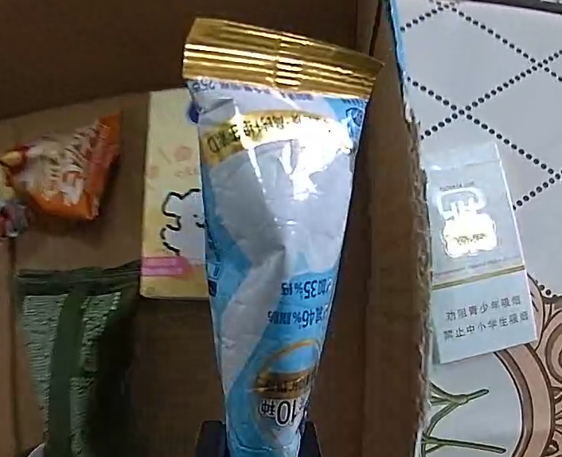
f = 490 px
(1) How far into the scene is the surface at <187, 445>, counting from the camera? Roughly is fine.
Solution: I'd estimate 23 cm.
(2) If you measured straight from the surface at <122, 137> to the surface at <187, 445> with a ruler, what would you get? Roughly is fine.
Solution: Roughly 17 cm in a straight line.
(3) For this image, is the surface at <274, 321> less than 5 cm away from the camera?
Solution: no
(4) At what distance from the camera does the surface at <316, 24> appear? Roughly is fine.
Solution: About 21 cm.
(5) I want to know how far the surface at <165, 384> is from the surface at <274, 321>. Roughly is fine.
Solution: 18 cm or so.
